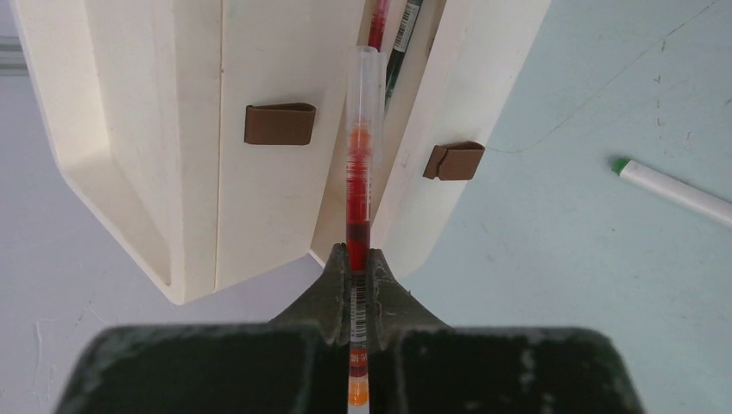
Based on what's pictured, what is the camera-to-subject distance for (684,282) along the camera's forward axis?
9.81 inches

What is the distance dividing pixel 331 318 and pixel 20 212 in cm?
46.6

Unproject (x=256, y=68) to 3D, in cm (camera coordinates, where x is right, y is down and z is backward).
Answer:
(-5.1, -6.4, -16.9)

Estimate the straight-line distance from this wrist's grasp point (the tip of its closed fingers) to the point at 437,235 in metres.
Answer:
0.15

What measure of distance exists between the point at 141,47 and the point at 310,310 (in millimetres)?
187

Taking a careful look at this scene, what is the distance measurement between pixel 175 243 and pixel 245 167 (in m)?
0.06

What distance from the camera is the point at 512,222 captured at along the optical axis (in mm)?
329

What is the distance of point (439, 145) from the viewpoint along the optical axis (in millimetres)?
202

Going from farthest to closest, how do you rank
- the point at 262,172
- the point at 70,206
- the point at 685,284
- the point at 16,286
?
the point at 70,206
the point at 16,286
the point at 685,284
the point at 262,172

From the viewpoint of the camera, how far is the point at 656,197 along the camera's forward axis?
24.8cm

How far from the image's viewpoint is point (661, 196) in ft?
0.80

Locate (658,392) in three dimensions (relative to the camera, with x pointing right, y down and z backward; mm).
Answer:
(220, 140, -279)

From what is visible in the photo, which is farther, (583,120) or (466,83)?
(583,120)

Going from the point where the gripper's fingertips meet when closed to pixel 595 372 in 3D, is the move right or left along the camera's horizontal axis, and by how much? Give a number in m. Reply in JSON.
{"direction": "right", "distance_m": 0.021}

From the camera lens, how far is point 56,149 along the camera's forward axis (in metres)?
0.29

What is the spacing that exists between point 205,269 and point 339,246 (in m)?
0.12

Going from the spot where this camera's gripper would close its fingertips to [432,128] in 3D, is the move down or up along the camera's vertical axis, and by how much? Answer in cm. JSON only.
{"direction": "up", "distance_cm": 5.9}

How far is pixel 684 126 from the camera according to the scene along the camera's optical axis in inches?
9.01

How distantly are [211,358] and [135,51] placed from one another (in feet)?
0.74

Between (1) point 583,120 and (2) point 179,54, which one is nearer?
(2) point 179,54

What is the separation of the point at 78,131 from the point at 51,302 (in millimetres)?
187

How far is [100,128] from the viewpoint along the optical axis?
30.6cm

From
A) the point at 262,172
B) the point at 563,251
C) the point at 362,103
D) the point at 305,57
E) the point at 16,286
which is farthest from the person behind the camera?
the point at 16,286

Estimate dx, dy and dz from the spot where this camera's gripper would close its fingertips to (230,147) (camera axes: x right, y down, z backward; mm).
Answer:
(-67, -48, -35)

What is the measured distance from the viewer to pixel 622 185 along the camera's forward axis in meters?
0.26

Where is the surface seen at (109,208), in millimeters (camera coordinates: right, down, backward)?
(-199, 0, -283)

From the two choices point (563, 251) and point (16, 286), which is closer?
point (563, 251)
